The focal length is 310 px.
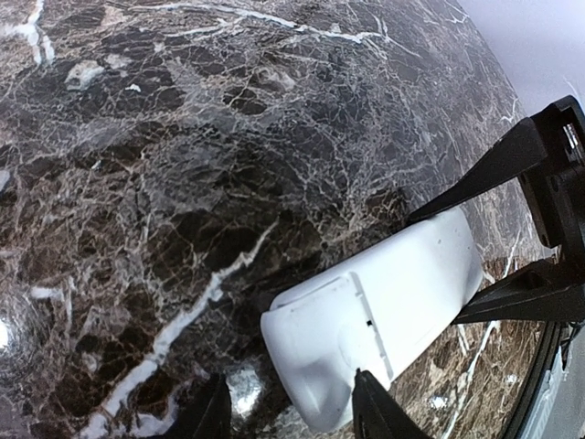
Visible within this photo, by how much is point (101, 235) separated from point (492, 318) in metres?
0.174

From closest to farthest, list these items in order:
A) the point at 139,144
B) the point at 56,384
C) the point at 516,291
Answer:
the point at 56,384
the point at 139,144
the point at 516,291

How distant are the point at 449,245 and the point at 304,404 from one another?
108mm

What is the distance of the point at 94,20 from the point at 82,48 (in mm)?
18

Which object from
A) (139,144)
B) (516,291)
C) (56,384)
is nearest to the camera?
(56,384)

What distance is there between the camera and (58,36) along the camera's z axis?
0.303 feet

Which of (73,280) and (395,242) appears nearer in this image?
(73,280)

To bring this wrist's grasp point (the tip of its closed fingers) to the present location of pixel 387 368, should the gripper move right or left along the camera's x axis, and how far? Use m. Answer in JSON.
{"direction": "right", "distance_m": 0.037}

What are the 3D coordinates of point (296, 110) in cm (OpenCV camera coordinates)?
(0.6, -5.2, 14.3)

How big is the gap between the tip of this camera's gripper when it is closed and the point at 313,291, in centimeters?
3.3

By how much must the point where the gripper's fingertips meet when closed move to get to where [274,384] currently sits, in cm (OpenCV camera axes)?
(-0.6, 0.7, 1.3)

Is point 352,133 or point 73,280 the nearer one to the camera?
point 73,280

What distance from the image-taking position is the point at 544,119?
108 millimetres

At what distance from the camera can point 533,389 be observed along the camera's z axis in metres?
0.222

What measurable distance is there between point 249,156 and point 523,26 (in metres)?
0.618

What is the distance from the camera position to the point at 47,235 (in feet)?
0.264

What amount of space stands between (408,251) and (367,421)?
0.078 m

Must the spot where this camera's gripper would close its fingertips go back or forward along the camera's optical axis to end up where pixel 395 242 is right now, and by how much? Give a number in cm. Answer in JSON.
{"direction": "forward", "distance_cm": 3.8}

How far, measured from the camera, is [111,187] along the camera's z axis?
9.5cm

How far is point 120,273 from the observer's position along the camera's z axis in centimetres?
9.0

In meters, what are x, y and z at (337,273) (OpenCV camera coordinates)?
(0.019, 0.019, 0.111)

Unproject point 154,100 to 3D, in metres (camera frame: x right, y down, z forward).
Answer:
(-0.051, -0.047, 0.109)

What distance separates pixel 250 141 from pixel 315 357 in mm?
86

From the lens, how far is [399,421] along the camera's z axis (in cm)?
6.1

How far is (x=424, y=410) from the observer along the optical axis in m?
0.139

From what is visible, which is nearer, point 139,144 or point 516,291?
point 139,144

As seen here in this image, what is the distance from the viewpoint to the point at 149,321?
0.091m
